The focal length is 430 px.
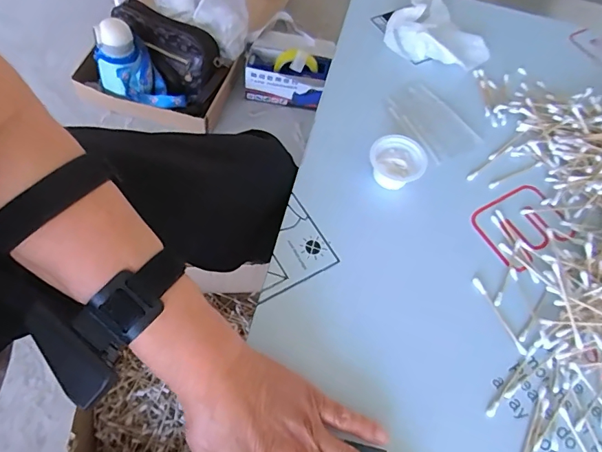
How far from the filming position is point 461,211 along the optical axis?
0.429m

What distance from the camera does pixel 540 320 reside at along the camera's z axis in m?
0.376

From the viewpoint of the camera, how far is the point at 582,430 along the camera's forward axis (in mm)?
344

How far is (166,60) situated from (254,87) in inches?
8.27

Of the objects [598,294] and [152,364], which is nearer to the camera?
[152,364]

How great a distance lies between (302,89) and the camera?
1.031 meters

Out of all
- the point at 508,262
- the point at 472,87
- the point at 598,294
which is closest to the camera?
the point at 598,294

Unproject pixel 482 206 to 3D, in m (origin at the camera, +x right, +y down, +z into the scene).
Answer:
(0.180, -0.020, 0.435)

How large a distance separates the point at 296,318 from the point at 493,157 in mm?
274

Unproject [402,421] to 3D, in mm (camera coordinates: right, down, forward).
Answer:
(78, 149, 333)

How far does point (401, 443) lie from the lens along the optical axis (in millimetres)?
327

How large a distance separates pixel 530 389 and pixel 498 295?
0.079 meters

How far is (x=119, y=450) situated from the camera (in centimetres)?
62.6

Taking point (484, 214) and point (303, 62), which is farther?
point (303, 62)

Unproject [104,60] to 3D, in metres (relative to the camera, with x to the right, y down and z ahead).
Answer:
(-0.402, -0.339, 0.882)

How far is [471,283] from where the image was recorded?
0.396m

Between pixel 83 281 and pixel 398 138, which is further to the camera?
pixel 398 138

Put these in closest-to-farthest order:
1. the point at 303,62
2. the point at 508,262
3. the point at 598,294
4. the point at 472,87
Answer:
the point at 598,294 → the point at 508,262 → the point at 472,87 → the point at 303,62

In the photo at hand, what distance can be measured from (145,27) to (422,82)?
696 millimetres

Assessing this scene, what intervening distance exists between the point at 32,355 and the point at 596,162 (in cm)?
82.9

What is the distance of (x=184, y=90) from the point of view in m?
0.985

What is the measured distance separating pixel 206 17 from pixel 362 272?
2.653 ft

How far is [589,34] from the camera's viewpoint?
578mm
